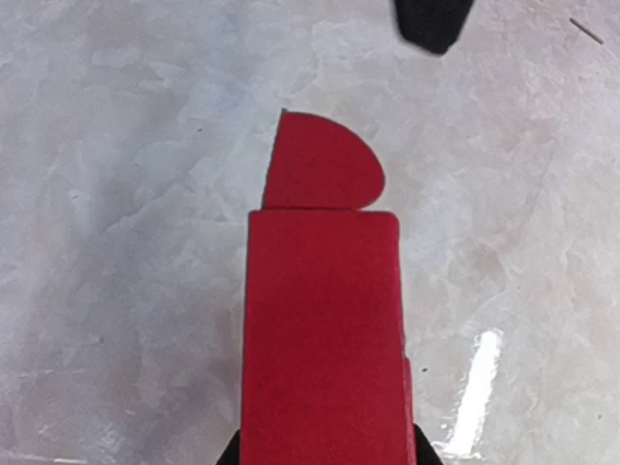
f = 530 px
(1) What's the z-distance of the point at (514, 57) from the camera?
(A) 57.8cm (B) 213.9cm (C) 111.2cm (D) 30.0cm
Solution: (D)
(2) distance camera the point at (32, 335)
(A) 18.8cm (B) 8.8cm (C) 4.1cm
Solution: (A)
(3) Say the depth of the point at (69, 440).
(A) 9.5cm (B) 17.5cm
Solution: (B)
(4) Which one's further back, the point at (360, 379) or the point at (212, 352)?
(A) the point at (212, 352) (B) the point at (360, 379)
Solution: (A)
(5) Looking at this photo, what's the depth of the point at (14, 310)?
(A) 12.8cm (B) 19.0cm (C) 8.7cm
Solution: (B)
